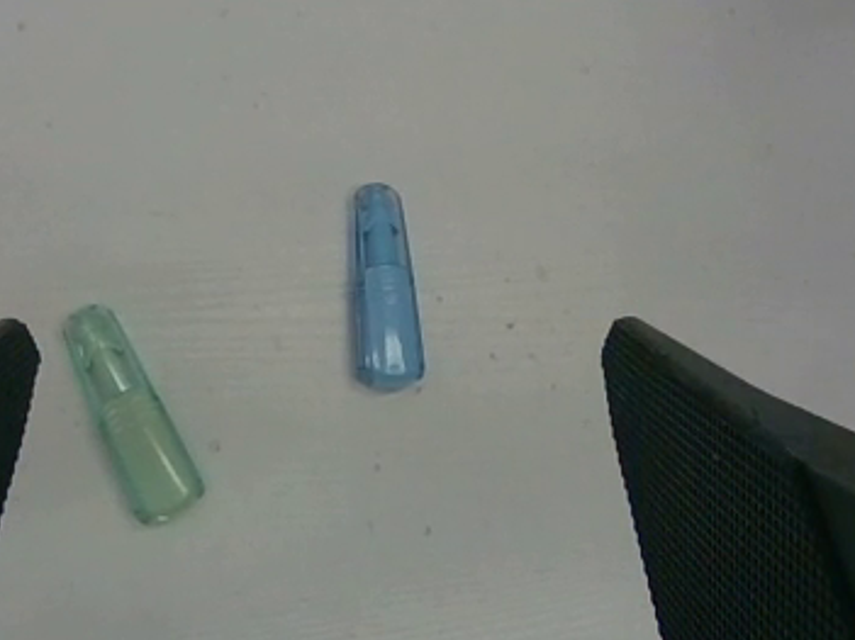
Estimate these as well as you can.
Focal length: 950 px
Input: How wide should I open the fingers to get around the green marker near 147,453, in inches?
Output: roughly 1.0 inches
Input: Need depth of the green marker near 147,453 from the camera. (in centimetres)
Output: Close to 34.7 centimetres.
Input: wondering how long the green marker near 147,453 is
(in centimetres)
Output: I'd put the green marker near 147,453 at 8.4 centimetres.
